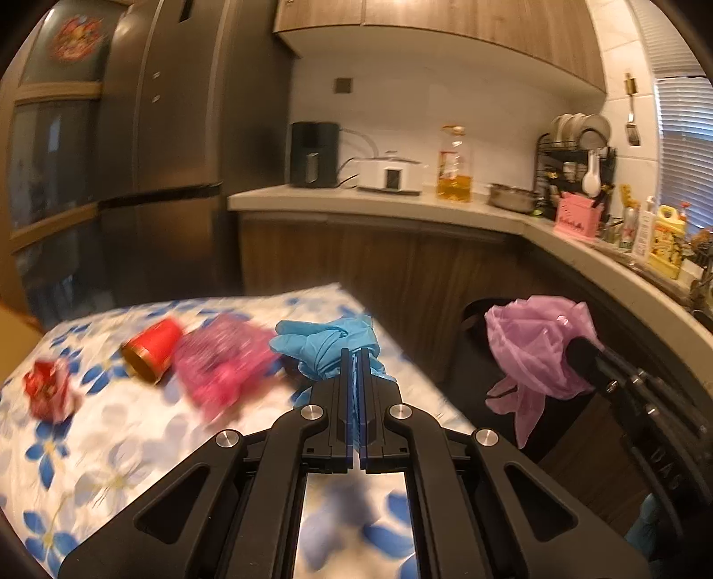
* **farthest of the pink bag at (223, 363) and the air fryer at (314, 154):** the air fryer
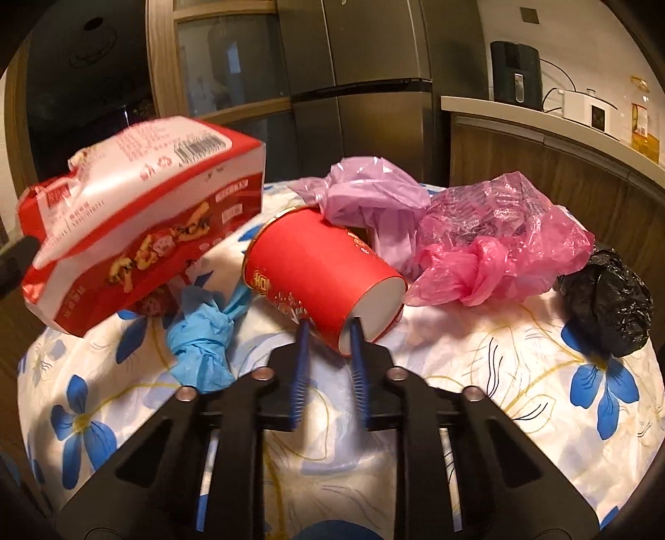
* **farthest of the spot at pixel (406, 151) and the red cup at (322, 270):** the spot at pixel (406, 151)
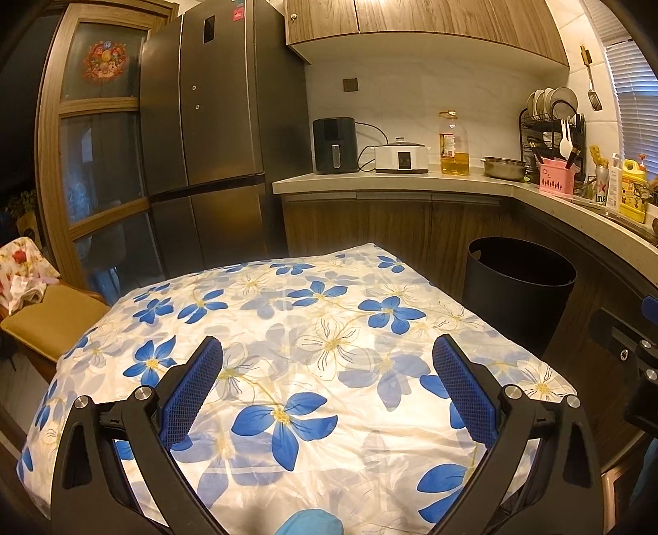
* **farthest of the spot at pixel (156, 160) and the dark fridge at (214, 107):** the spot at pixel (156, 160)
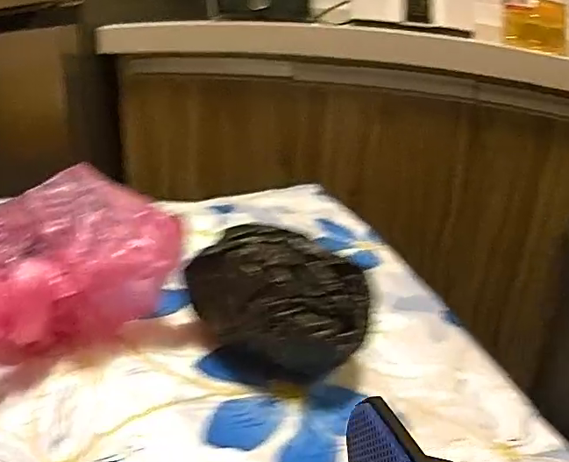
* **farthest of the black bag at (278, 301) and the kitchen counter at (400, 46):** the kitchen counter
